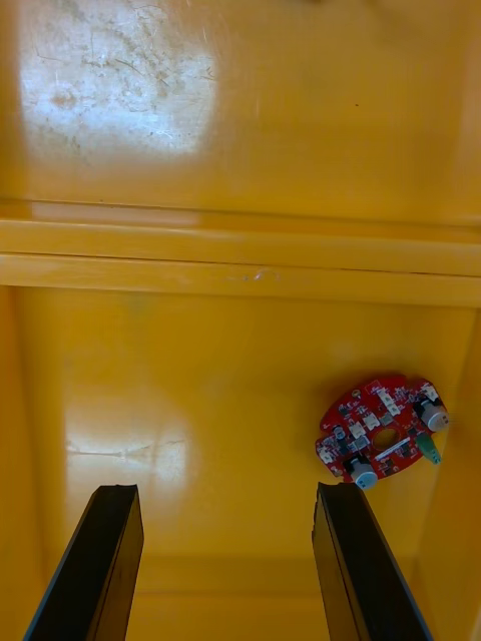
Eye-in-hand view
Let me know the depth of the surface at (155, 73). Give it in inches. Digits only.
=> 8.4
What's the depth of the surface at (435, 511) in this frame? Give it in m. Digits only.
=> 0.298
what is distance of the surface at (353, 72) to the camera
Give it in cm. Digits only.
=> 21.6
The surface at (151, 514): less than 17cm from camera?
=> no
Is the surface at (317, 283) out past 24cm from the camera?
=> no
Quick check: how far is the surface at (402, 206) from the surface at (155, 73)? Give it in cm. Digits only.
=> 16.2
